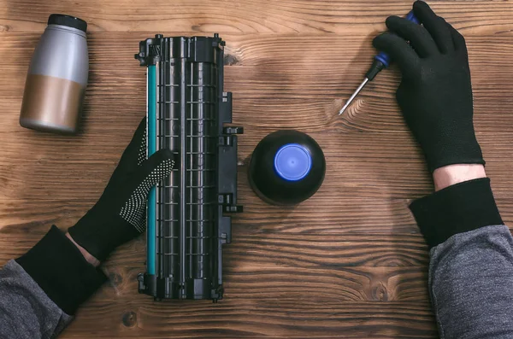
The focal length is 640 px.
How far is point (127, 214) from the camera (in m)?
0.733
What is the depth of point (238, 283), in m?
0.766
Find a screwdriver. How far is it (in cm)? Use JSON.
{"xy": [375, 67], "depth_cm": 77.2}
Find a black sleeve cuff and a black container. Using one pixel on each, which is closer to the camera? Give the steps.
Black sleeve cuff: at (61, 271), depth: about 73.7 cm
Black container: at (286, 167), depth: about 65.1 cm
Comparison: 65.1 < 73.7
Answer: black container
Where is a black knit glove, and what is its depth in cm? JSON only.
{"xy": [123, 199], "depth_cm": 71.8}
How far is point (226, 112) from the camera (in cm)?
70.7
